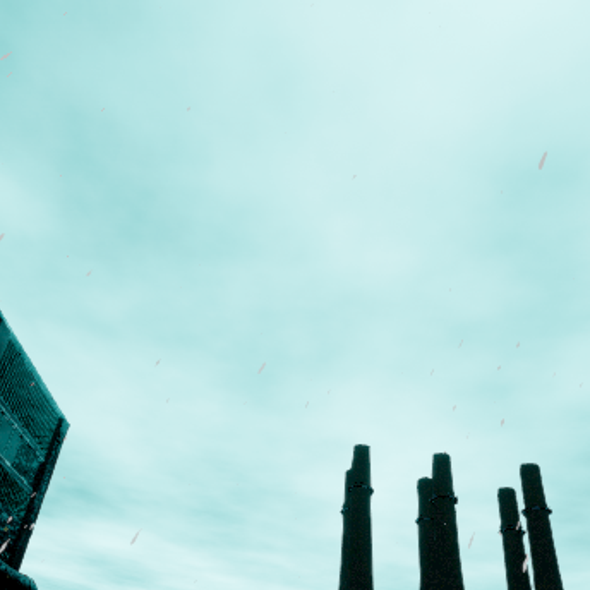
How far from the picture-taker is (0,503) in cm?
2035

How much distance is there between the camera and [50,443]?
2488 centimetres

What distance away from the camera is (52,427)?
82.3 ft

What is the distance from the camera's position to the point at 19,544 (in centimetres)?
2156

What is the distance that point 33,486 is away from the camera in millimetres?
23306

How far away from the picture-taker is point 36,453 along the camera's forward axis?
23555mm

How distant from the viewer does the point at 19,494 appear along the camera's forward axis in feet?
71.9

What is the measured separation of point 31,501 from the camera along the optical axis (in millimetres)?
22819
